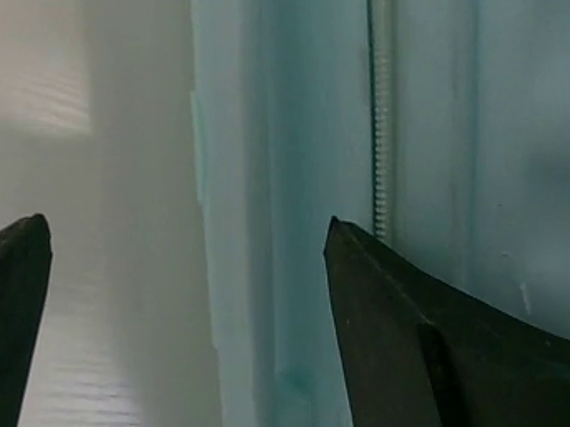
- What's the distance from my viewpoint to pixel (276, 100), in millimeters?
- 163 millimeters.
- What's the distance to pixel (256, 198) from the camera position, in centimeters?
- 16.6 centimeters.
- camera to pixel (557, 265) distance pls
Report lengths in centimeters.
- 10.4 centimeters.
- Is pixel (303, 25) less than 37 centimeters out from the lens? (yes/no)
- Yes.
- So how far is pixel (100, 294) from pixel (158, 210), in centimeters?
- 3.9 centimeters.
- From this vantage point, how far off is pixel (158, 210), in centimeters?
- 25.1 centimeters.
